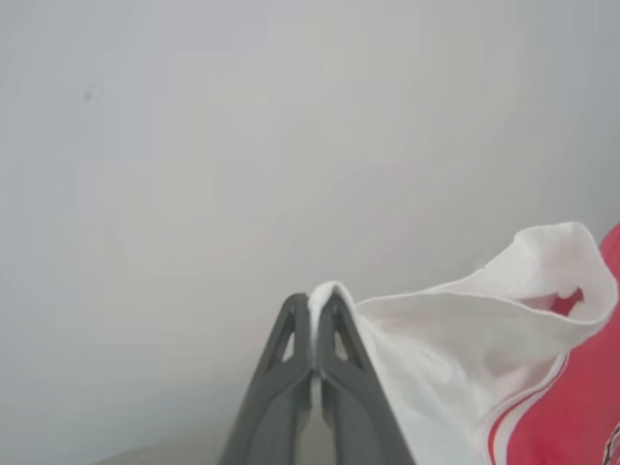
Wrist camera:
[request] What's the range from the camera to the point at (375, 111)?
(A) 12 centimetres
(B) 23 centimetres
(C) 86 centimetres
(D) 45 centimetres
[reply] (D)
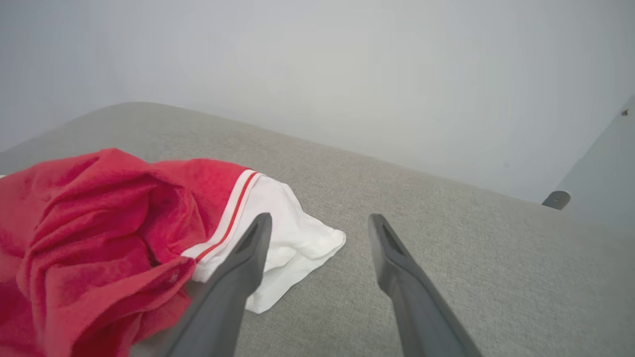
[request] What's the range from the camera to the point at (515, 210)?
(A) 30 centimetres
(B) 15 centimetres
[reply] (A)
